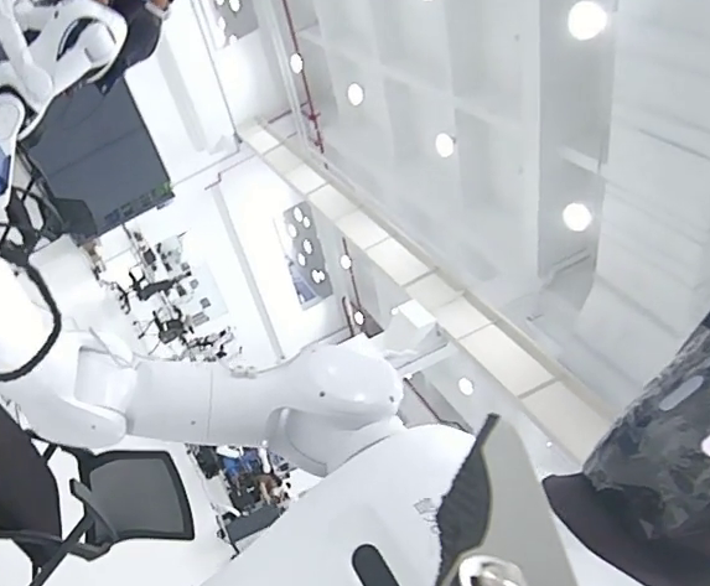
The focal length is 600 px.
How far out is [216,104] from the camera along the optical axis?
23.412 ft

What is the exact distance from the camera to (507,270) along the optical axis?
235.60 inches

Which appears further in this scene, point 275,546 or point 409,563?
point 275,546

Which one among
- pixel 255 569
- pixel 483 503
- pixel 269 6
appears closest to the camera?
pixel 483 503

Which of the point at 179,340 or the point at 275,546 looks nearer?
the point at 275,546

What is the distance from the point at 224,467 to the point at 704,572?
6.358 meters

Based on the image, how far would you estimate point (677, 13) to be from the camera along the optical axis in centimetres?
383.7

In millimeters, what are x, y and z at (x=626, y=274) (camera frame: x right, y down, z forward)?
(1823, -99, 4826)

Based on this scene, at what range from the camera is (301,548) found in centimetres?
45.7

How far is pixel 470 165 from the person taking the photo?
19.367 ft

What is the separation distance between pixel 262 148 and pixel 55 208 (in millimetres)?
3606

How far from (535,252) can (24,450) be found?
185.41 inches

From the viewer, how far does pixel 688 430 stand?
50.7 centimetres

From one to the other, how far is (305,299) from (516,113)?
280.9 cm

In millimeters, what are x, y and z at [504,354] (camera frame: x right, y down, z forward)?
(1306, 575, 5888)

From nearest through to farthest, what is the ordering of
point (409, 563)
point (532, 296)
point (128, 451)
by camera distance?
point (409, 563) → point (128, 451) → point (532, 296)

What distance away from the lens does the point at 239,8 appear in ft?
23.247

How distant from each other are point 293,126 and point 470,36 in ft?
9.570

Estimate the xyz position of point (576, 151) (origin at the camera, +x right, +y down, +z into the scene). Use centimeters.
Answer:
(153.7, -98.7, 506.7)

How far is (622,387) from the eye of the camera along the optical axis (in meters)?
5.191

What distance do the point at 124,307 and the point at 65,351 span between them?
593.8cm

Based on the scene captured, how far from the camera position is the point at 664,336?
15.538ft

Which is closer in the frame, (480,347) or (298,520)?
(298,520)
